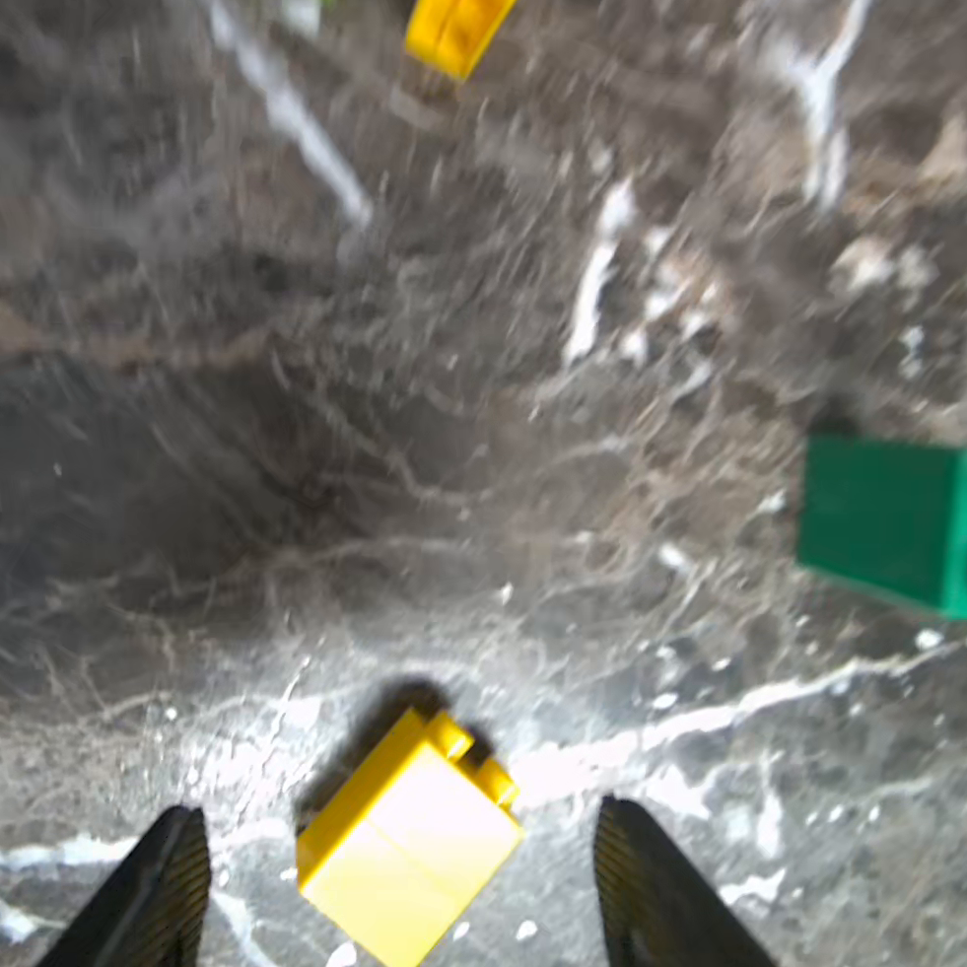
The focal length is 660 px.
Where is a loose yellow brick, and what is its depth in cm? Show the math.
Pixel: (410, 854)
Edges: (346, 780), (478, 894)
Size in pixels = √((478 - 346)² + (894 - 780)²) = 174 px
Physical size ≈ 3.6 cm
Distance from the camera = focal length × physical size / size in pixels = 660 × 3.6 / 174 = 13.7 cm
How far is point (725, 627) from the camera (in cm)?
16.5
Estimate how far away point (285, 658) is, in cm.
14.7
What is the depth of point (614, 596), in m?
0.159
